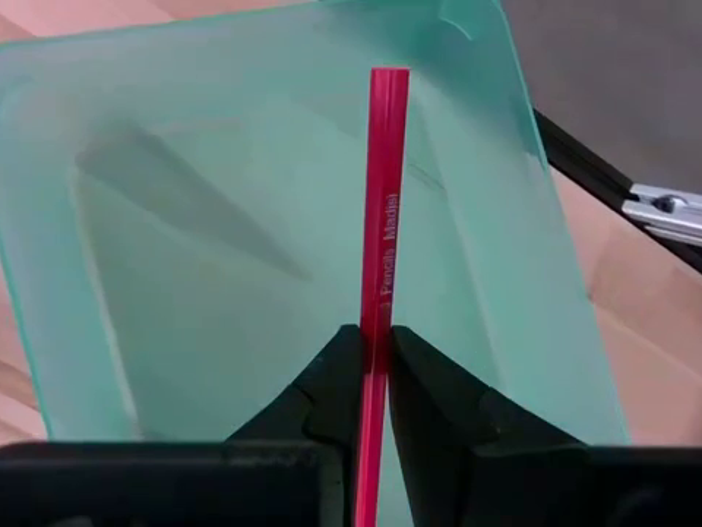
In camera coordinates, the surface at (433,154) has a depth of 0.245 metres.
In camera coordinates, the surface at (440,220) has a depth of 0.242 metres.
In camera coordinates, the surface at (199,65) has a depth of 0.222 metres.
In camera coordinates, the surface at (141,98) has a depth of 0.214 metres.
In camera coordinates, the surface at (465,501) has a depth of 0.061 metres.
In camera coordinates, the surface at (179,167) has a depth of 0.214 metres.
